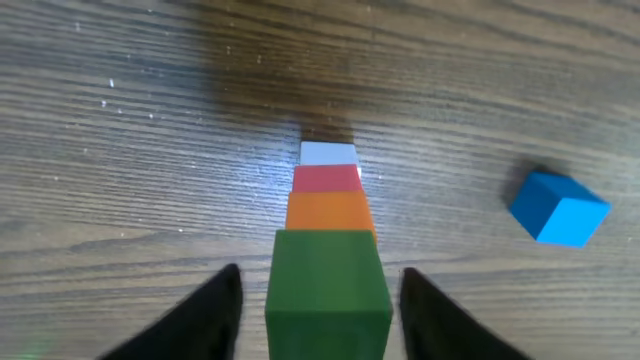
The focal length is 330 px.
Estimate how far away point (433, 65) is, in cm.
14.2
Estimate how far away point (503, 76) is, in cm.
14.6
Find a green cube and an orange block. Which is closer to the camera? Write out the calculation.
Green cube: at (330, 309), depth ≈ 6.5 cm
Orange block: at (318, 210), depth ≈ 10.2 cm
Comparison: 6.5 < 10.2
Closer: green cube
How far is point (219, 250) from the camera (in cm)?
18.9
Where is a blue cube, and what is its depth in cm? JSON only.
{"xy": [558, 210], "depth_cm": 15.0}
